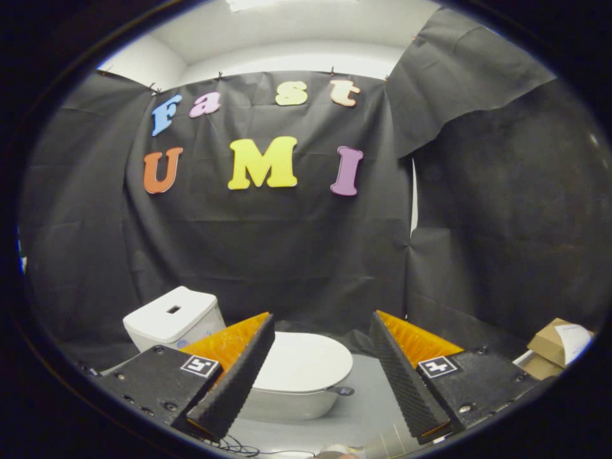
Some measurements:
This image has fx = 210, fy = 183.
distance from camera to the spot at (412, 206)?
Around 38.5in.

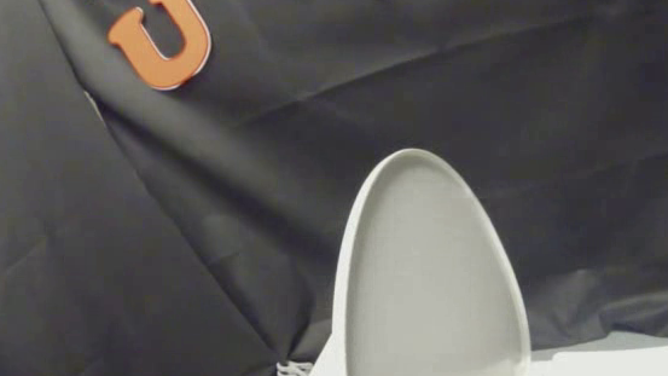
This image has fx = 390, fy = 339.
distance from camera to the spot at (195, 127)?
Around 41.9in.

